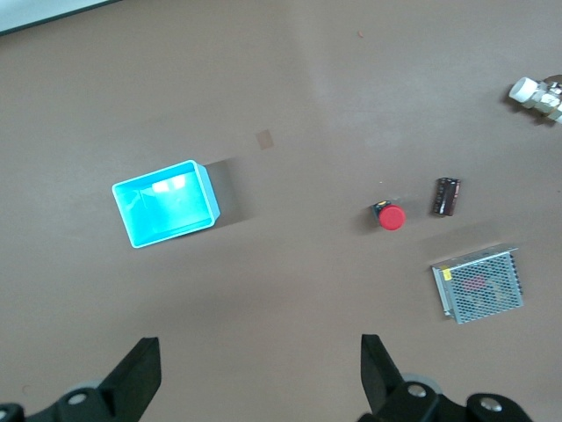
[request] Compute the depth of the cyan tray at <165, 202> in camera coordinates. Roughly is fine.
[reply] That's 0.61 m.
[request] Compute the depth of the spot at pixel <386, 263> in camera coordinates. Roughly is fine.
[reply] That's 0.60 m.
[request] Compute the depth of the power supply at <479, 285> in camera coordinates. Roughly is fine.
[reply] That's 0.56 m.
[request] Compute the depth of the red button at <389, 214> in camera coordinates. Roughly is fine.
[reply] That's 0.53 m.
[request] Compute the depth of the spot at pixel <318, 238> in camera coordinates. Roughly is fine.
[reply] That's 0.60 m.
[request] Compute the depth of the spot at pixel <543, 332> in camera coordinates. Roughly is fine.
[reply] That's 0.60 m.
